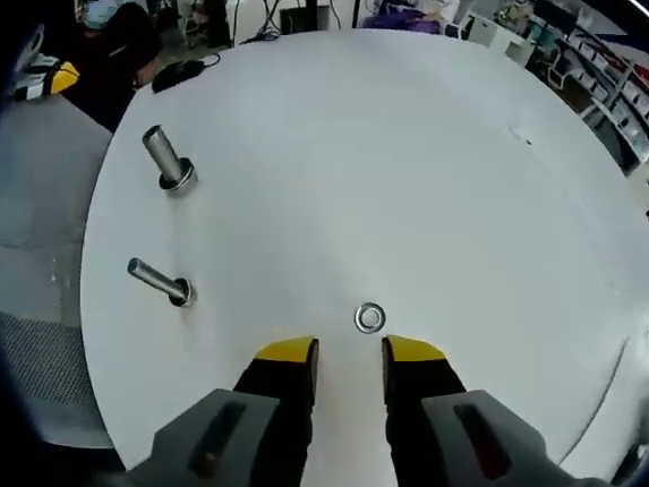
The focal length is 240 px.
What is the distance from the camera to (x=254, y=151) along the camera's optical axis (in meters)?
0.209

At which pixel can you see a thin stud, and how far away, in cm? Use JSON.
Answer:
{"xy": [160, 281], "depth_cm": 11.6}

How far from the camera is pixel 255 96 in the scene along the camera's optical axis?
255mm

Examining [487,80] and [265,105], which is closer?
[265,105]

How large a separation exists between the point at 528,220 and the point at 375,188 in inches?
6.47

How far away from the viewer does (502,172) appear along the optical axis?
0.656 ft

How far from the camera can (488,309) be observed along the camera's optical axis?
0.466ft

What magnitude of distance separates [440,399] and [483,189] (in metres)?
0.202

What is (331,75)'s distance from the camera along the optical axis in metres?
0.277

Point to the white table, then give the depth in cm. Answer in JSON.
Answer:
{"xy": [438, 167], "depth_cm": 19.9}

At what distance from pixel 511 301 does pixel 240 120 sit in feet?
1.044

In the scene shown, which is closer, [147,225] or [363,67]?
[147,225]

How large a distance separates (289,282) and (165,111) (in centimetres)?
33.1

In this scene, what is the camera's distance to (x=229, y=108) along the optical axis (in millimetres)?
246

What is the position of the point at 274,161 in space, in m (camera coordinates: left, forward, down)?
(0.045, 0.202, -0.073)

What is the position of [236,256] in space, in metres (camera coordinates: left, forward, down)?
(0.064, 0.164, 0.010)

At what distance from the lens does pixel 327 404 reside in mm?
122

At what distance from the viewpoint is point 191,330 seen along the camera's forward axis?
0.141 metres

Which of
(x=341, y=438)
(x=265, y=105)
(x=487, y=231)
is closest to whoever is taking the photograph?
(x=341, y=438)
